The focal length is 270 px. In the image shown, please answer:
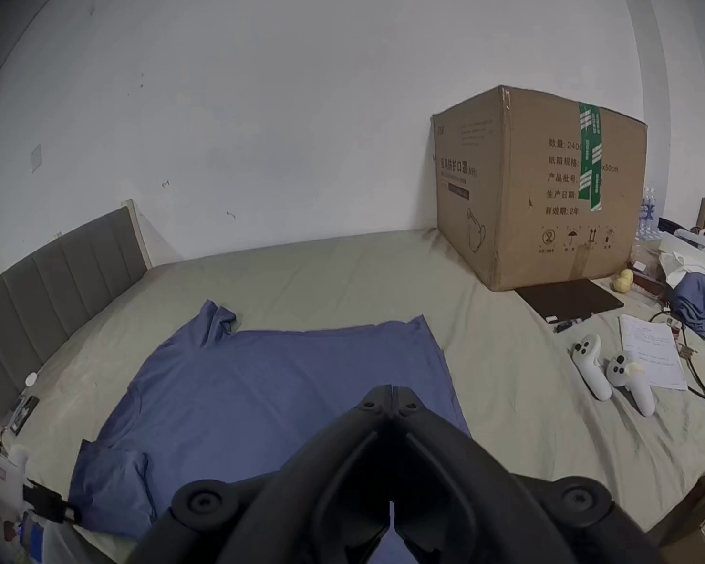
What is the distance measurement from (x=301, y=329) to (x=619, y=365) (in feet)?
2.04

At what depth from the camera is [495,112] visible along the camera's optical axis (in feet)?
1.47

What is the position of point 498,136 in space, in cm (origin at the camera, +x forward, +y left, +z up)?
(46.7, -30.2, 31.3)

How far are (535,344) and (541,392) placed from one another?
12.2cm

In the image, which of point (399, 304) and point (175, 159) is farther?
point (175, 159)

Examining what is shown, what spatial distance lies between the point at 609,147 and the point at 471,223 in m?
0.45

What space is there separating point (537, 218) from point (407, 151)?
2.148 ft

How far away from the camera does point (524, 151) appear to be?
17.84 inches

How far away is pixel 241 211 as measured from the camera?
3.712ft

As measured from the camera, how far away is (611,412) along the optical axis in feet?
0.80

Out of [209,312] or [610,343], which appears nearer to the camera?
[610,343]

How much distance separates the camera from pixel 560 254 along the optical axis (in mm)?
553

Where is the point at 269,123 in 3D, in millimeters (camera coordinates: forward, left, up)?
(963, 358, 638)

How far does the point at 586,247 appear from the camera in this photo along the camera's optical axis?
538mm

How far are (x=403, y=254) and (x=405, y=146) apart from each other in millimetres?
469

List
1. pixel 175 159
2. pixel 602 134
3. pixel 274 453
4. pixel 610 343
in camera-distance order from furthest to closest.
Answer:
pixel 175 159 → pixel 602 134 → pixel 610 343 → pixel 274 453

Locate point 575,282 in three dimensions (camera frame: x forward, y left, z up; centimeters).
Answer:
(57.8, -61.0, -0.5)

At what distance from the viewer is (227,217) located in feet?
3.76

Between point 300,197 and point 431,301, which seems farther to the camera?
point 300,197

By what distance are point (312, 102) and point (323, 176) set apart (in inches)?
12.29

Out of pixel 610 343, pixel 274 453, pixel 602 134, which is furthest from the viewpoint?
pixel 602 134

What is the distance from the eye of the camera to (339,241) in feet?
3.60

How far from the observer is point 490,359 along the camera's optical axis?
41.5 centimetres
